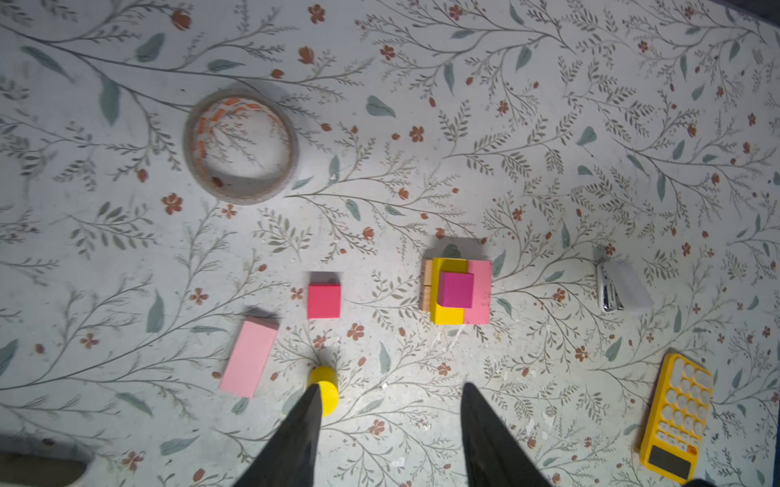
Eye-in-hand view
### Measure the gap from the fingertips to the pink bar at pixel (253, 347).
7.6 in

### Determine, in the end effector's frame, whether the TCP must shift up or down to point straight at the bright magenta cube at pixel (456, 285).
down

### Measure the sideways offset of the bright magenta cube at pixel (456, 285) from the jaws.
right 2.5 in

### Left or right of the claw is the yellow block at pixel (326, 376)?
left

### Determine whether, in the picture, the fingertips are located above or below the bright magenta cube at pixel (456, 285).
below

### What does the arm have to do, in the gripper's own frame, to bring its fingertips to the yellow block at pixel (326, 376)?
left 2.2 in, then down 5.0 in, then forward 4.5 in

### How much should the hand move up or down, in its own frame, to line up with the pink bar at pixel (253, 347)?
down 3.8 in

